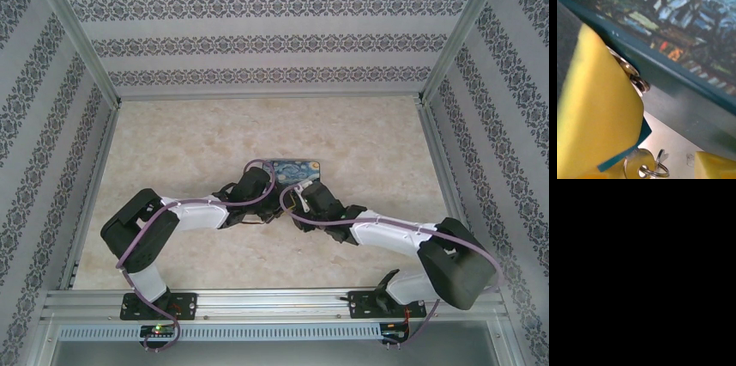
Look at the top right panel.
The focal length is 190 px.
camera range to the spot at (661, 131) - 5 inches
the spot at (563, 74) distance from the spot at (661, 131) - 4 inches
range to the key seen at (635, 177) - 3 inches
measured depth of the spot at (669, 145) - 5 inches
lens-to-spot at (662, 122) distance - 5 inches
